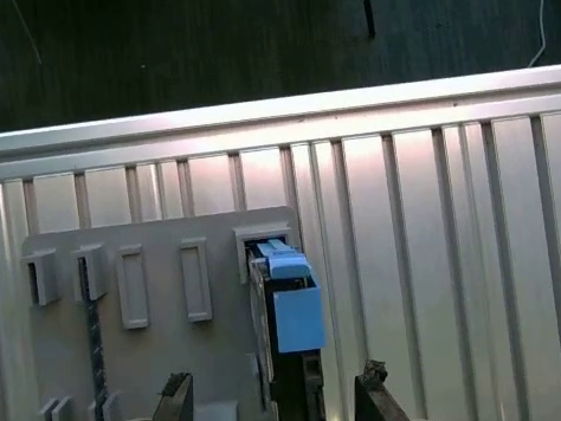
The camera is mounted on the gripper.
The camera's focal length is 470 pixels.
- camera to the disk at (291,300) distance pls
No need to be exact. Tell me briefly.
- Close to 8 in.
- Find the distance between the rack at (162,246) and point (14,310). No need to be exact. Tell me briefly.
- It comes to 5 in.
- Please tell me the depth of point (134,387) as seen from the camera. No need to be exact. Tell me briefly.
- 14 in.
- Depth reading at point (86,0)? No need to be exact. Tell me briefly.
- The depth is 44 in.
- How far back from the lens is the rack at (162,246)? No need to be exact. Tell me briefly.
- Looks like 13 in.
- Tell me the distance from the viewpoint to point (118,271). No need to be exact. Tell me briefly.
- I'd estimate 13 in.
